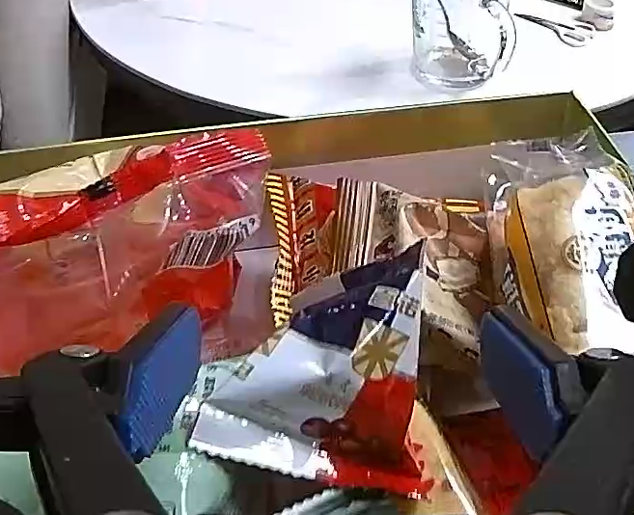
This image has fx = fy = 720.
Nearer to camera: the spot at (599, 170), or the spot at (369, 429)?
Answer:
The spot at (369, 429).
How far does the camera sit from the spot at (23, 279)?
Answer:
Approximately 0.191 m.
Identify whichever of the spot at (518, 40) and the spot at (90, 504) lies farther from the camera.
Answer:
The spot at (518, 40).
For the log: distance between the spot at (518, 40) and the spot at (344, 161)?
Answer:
Approximately 0.413 m.
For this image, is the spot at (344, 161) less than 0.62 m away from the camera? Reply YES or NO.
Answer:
YES.
